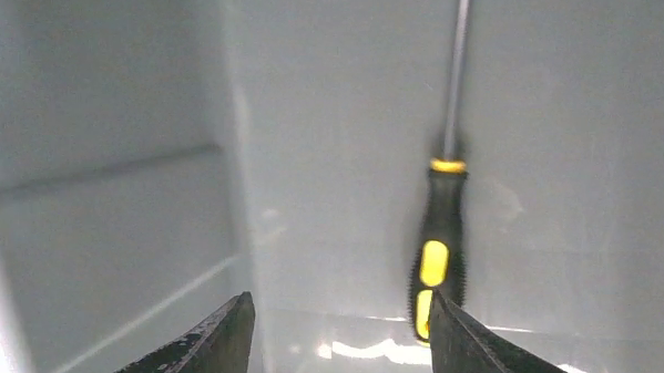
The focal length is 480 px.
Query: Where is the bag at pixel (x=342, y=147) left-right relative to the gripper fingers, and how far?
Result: Not visible.
Query: How far must the arm move sideways so the gripper is aligned with the screwdriver at pixel (x=436, y=259)?
Result: Right 5.0 centimeters.
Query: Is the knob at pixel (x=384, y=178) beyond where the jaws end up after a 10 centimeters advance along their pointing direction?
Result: Not in view.
